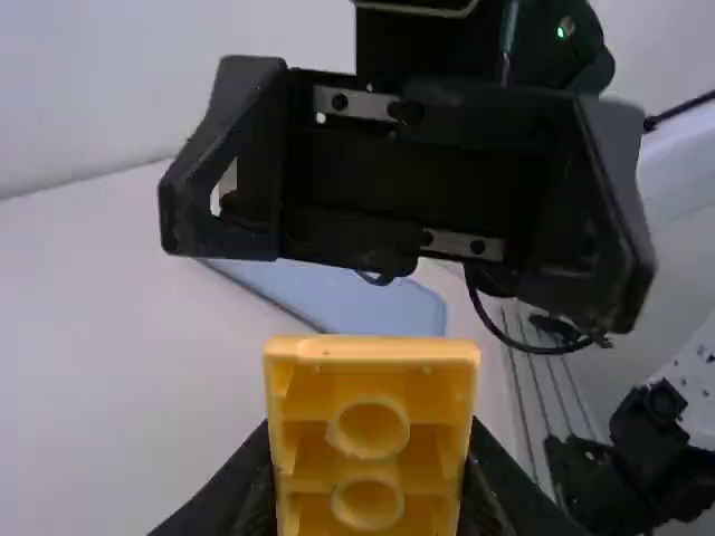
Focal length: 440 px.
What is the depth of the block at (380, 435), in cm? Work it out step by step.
Real span ≈ 3.3 cm
Endpoints: (268, 435), (469, 435)
Span in the image = 469 − 268 = 201 px
Depth = focal length × real span ÷ span in the image = 440 × 3.3 ÷ 201 = 7.2 cm
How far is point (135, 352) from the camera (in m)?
0.40
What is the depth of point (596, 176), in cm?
10.0
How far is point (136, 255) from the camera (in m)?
0.51
